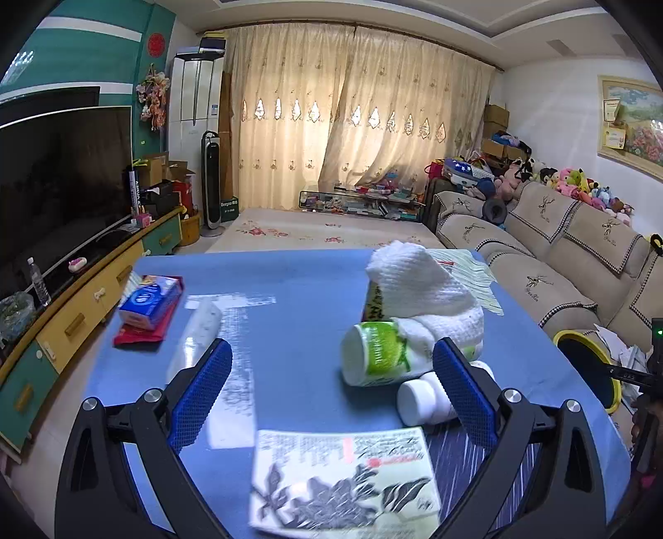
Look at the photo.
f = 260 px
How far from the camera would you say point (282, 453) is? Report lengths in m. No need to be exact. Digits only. 0.13
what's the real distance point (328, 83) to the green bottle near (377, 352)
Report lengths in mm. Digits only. 2857
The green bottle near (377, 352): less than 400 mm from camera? yep
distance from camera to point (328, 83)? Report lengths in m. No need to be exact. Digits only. 2.15
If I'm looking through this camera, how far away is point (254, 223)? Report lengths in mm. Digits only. 2092
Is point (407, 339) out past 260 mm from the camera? nope
